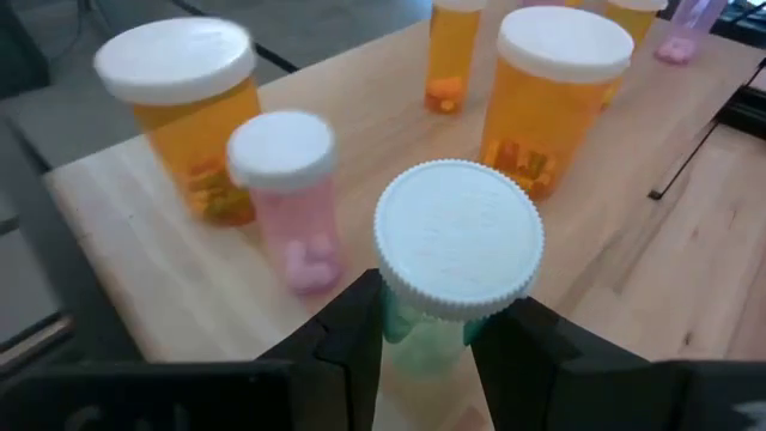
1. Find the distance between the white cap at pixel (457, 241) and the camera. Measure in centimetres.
7.2 cm
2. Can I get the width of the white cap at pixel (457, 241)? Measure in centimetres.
3.2 cm
